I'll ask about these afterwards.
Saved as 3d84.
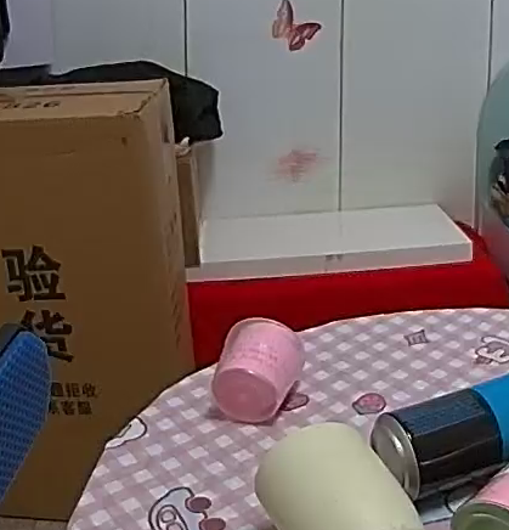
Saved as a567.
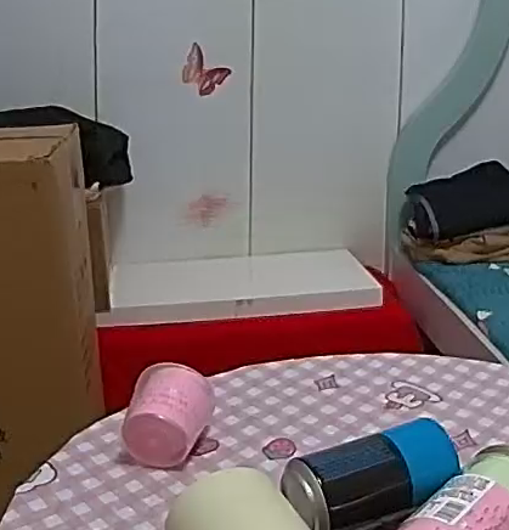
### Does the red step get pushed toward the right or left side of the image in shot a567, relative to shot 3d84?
left

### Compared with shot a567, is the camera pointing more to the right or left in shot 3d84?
left

